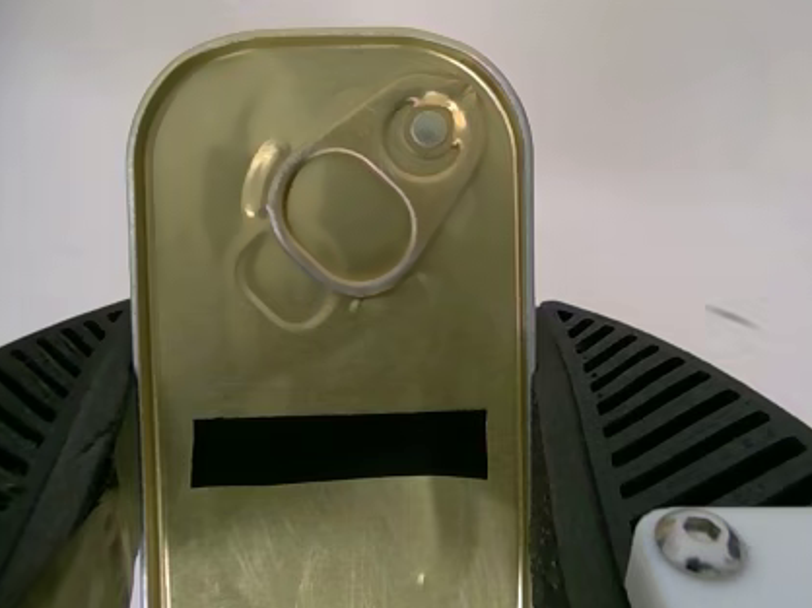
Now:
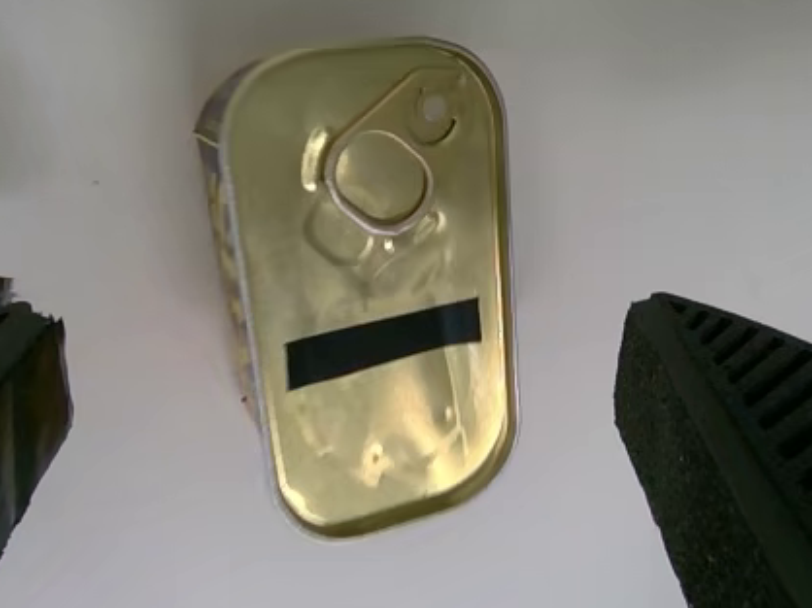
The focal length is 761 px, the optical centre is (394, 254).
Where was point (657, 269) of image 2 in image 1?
out of view
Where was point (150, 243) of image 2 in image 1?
hidden
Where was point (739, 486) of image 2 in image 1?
on the gripper
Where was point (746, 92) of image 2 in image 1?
out of view
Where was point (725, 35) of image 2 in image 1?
out of view
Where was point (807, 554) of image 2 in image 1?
on the gripper
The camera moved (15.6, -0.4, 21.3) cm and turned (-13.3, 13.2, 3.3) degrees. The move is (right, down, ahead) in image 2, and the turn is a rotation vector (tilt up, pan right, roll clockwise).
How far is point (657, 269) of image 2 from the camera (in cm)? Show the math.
Same point in image 1: out of view, so can't triangulate
Depth ~ 23.5 cm
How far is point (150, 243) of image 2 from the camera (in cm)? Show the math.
Same point in image 1: hidden, so can't triangulate
Depth ~ 17.4 cm
